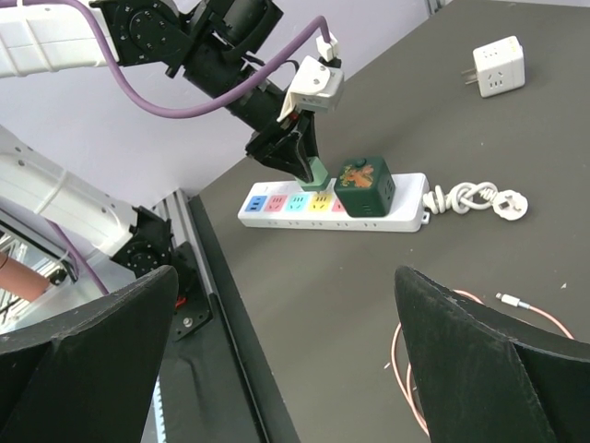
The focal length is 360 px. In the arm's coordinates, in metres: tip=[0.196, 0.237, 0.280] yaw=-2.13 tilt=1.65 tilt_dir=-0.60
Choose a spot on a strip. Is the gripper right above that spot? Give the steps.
Strip: pixel (277, 215)
Where the gripper would land: (421, 436)
Error right in the picture ≈ -0.135 m
Error up in the picture ≈ 0.315 m
Picture right, in the arm's axes = (cos(yaw), sin(yaw)) = (cos(-2.13), sin(-2.13)) = (-0.531, -0.848)
Picture up, in the arm's axes = (-sin(yaw), cos(yaw)) = (0.848, -0.531)
Move = error right · picture right + error up · picture up = -0.135 · (-0.531, -0.848) + 0.315 · (0.848, -0.531) = (0.339, -0.053) m
New position = tip + move = (0.196, 0.237) + (0.339, -0.053) = (0.535, 0.184) m
Distance to move = √(0.339² + (-0.053)²) = 0.343 m
Lined up (within 0.02 m)? 0.343 ≥ 0.02, so no
